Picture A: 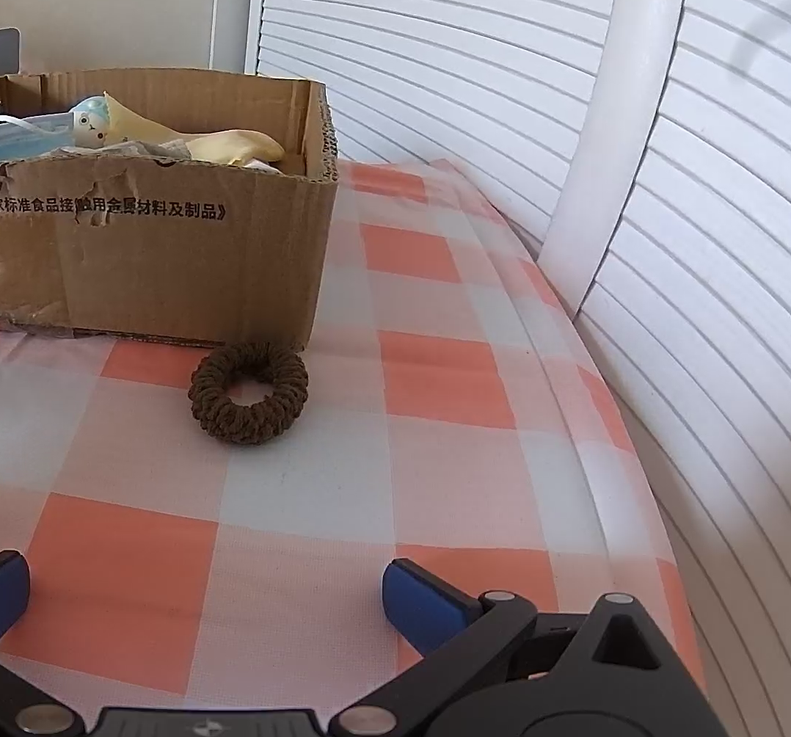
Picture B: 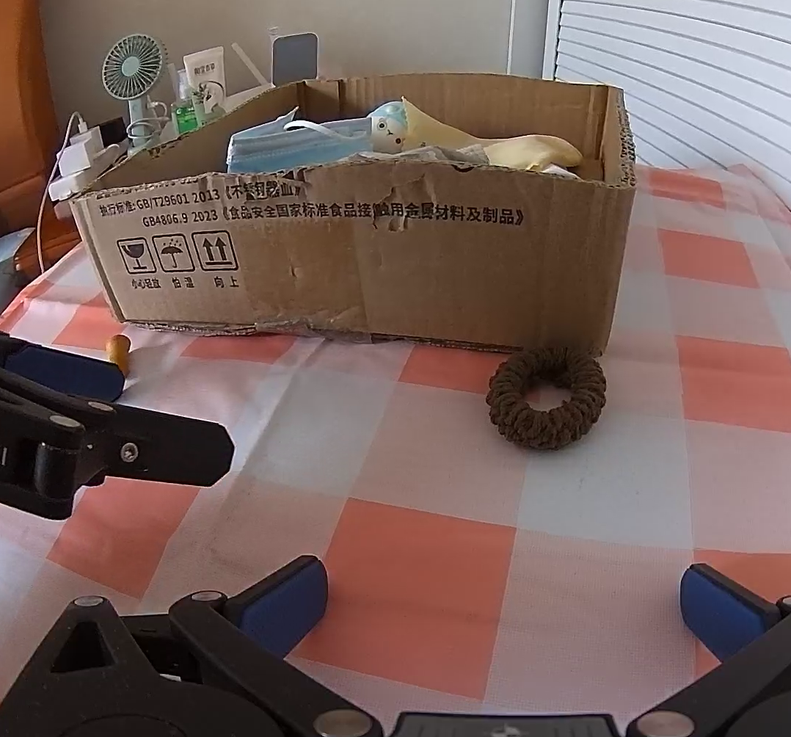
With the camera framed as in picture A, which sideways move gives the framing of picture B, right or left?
left

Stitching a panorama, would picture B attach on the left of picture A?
yes

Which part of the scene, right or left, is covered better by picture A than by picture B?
right

